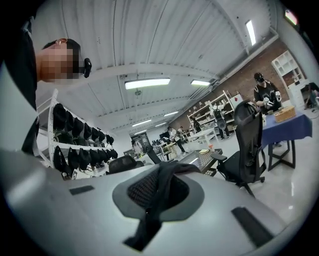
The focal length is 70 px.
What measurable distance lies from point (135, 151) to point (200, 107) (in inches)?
172.36

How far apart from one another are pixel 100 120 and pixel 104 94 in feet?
5.264

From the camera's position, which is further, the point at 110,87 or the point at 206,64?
the point at 206,64

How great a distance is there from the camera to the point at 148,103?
3.404 metres

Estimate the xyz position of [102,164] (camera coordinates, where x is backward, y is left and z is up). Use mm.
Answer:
(-1633, 1642, -1044)

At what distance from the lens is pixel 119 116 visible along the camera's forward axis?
3.313 metres

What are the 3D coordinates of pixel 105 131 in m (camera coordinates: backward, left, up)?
(-3.762, 3.188, -0.240)

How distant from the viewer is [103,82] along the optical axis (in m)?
1.398

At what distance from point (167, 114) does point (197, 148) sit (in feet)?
9.372

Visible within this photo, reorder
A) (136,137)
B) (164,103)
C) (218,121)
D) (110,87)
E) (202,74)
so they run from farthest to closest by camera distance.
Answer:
(136,137) → (164,103) → (218,121) → (202,74) → (110,87)

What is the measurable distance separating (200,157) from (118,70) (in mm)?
2288

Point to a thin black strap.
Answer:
(162, 185)

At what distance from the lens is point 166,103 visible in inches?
150.84

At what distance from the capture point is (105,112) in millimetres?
2580

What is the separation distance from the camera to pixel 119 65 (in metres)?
1.232

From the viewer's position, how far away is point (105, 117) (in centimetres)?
273.1

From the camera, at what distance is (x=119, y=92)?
6.707ft

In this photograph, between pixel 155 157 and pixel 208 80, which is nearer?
pixel 155 157
